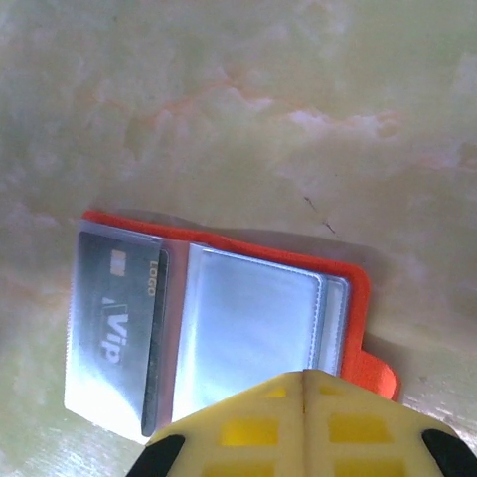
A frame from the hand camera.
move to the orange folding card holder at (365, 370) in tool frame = 2.4 cm right, 3.1 cm down and 3.9 cm forward
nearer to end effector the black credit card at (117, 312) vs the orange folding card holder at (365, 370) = orange folding card holder
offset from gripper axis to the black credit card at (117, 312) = 8.2 cm left and 3.0 cm down
